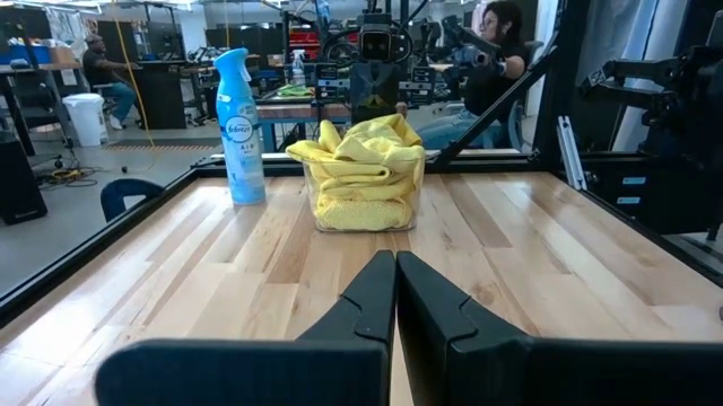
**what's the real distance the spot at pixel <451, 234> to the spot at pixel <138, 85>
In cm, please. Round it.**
523 cm

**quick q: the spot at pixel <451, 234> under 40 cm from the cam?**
nope

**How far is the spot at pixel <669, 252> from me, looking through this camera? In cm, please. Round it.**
45 cm

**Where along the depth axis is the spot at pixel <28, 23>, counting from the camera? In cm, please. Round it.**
358 cm

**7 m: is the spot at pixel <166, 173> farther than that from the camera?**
nope

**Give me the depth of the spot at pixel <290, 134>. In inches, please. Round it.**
85 in

